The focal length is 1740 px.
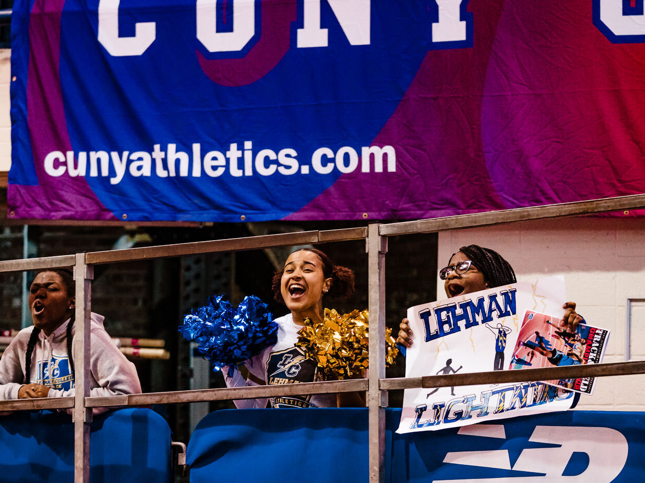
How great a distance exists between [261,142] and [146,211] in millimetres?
832

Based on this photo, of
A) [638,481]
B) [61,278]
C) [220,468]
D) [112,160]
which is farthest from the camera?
[112,160]

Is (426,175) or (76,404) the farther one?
(426,175)

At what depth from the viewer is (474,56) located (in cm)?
982

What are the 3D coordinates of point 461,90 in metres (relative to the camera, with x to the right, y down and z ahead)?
(0.78, -0.85, 9.80)

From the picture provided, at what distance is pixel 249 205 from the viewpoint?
1017 cm

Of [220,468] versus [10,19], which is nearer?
[220,468]

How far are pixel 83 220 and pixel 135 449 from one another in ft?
12.7

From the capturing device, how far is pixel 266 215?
1009 centimetres

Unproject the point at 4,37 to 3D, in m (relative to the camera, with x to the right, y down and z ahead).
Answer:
(-2.10, -1.36, 11.50)

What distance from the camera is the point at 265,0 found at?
10438mm

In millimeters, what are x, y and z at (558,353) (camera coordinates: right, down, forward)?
(827, 393, 6088)

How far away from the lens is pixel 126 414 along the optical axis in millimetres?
7358

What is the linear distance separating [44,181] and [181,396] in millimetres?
4252

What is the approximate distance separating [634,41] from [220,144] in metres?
2.50

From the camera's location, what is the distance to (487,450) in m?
6.27

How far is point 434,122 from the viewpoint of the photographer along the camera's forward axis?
9795 mm

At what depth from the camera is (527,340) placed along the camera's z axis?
20.1 feet

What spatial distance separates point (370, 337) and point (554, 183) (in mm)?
3417

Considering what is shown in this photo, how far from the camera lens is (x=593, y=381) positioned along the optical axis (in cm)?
605

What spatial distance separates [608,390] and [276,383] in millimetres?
2903

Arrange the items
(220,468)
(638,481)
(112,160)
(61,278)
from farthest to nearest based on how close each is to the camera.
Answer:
(112,160), (61,278), (220,468), (638,481)
